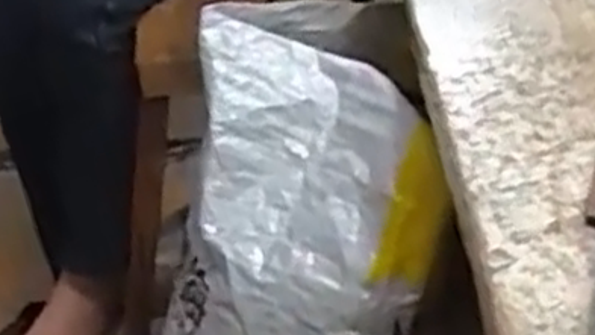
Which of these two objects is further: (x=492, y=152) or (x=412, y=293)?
(x=412, y=293)

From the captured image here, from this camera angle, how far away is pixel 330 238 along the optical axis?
85.6 centimetres

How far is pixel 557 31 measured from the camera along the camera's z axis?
32.35 inches

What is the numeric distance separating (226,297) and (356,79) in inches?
8.56

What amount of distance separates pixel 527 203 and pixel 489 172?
0.036 meters

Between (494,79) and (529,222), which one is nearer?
(529,222)

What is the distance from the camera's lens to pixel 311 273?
0.855 meters

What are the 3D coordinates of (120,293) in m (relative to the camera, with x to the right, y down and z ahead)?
(-0.253, 0.179, 1.506)

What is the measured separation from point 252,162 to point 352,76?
0.115 metres

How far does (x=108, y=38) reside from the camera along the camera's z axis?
113.8cm

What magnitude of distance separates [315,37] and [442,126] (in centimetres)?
30.6

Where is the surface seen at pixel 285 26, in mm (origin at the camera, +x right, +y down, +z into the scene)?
(-11, -130, 975)

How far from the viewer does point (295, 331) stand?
2.845ft

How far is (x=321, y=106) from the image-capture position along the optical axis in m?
0.897

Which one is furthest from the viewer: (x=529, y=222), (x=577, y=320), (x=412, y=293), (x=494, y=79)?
(x=412, y=293)

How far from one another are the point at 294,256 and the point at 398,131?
0.435 feet

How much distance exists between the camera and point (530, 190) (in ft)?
2.176

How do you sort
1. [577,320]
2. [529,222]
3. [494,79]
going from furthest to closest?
[494,79] → [529,222] → [577,320]

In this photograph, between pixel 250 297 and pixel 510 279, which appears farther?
pixel 250 297

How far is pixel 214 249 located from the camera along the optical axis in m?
0.894

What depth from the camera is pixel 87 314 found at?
1.345 m

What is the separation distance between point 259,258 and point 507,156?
0.261 m

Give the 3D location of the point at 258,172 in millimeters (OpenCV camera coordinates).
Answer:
(-33, 4, 897)
